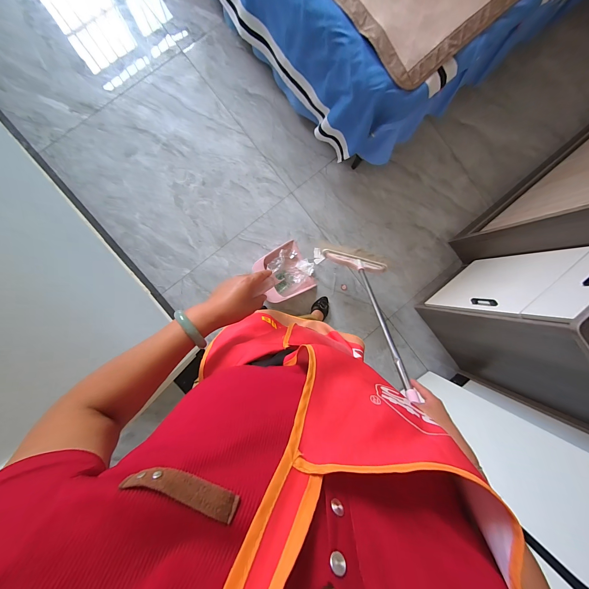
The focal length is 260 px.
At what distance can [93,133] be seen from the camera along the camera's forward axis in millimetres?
1272

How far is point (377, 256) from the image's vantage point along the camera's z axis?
3.881 ft

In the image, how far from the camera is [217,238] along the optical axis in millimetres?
1294

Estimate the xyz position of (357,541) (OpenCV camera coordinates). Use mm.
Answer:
(37, 144, 154)

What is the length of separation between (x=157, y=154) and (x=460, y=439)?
5.071 feet

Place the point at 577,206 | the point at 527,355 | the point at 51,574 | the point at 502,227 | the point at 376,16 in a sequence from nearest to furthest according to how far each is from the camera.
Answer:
the point at 51,574 < the point at 376,16 < the point at 577,206 < the point at 527,355 < the point at 502,227

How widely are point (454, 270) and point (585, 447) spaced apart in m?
0.87

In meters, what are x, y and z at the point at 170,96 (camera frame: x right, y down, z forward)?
(-0.602, -0.962, 1.282)

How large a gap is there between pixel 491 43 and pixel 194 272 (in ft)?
4.77

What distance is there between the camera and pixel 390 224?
4.632 ft

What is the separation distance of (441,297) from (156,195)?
1.46m

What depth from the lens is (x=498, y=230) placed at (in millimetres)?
1197

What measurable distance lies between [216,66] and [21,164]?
0.96 m

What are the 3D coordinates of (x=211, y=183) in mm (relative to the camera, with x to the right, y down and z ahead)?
(-404, -544, 1289)

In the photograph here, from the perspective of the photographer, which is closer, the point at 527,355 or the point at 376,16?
the point at 376,16

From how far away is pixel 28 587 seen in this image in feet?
0.37

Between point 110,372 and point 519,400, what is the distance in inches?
59.36

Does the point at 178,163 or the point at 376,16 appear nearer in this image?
the point at 376,16

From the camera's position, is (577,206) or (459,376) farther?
(459,376)

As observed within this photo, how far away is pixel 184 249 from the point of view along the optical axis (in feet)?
4.22

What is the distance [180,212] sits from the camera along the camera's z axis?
1.27m

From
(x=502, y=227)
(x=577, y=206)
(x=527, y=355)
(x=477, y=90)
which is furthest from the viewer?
(x=477, y=90)

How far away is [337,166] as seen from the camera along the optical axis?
1.35 m
